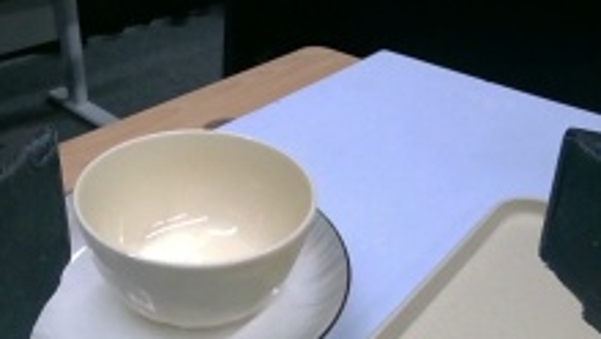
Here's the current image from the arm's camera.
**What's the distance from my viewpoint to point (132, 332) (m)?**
0.299 metres

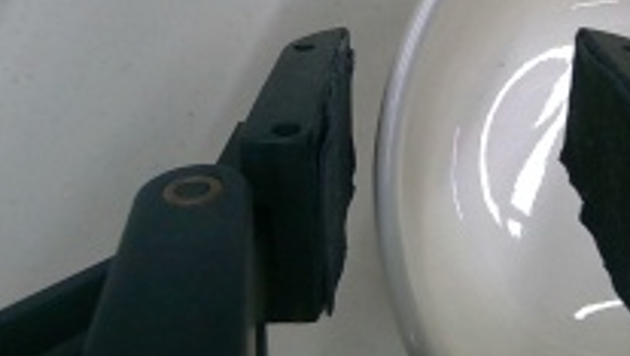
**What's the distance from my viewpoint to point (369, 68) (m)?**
0.158 metres

